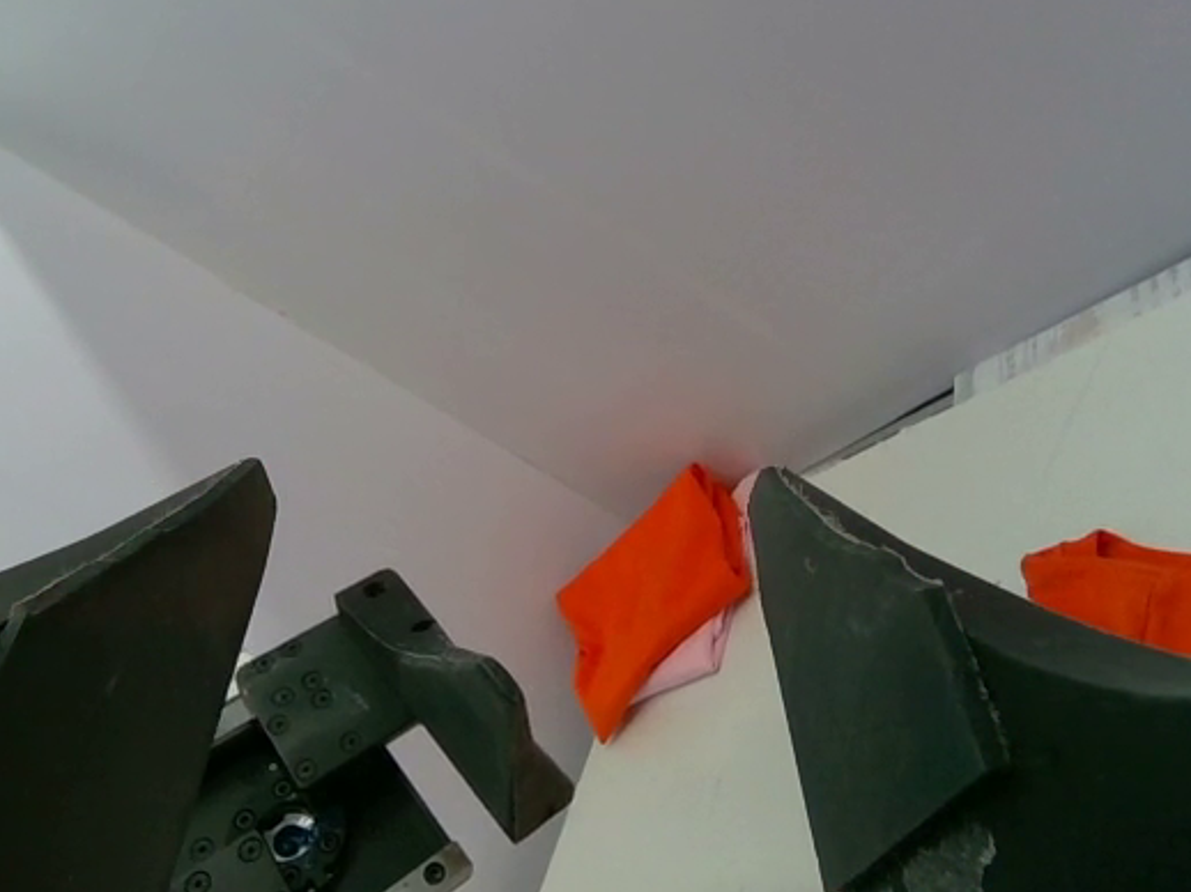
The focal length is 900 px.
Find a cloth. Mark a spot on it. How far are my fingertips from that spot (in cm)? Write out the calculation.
Where the fingertips would meet: pixel (509, 491), depth ≈ 14.9 cm
Cloth: pixel (672, 571), depth ≈ 86.1 cm
Ahead = object depth - fingertip depth = 86.1 - 14.9 = 71.2 cm
Right of the fingertips ≈ 12.5 cm
Down from the fingertips ≈ 15.6 cm
Total distance = sqrt(ahead^2 + right^2 + down^2) = sqrt(71.2^2 + 12.5^2 + 15.6^2) = 74.0 cm
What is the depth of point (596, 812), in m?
0.834
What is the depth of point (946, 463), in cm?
65.0
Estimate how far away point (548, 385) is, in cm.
92.9
